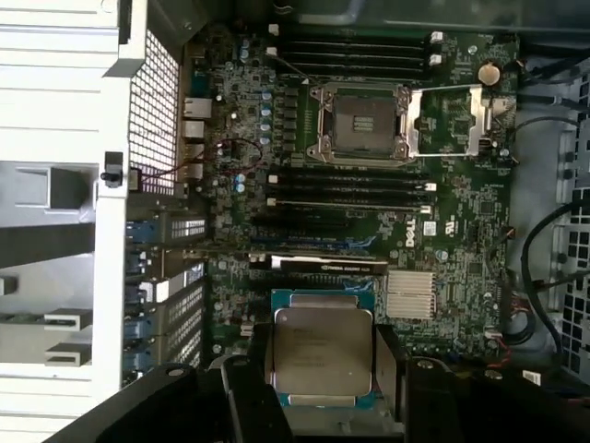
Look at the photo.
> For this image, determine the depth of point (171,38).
28.0cm
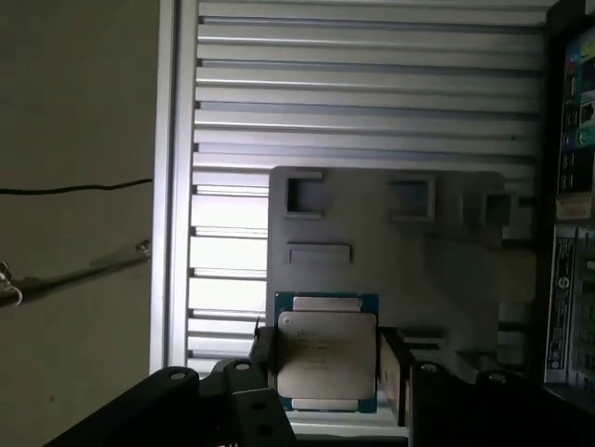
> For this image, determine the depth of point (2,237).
119.8cm
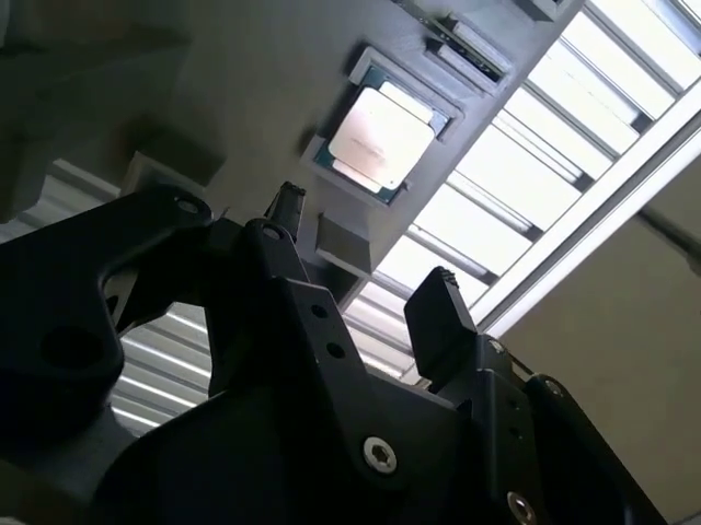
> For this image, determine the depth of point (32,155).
9.7cm
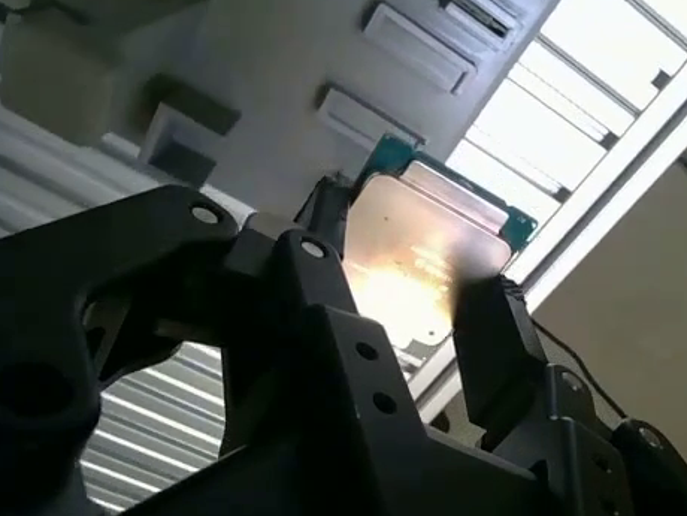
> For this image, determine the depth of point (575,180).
33.5cm
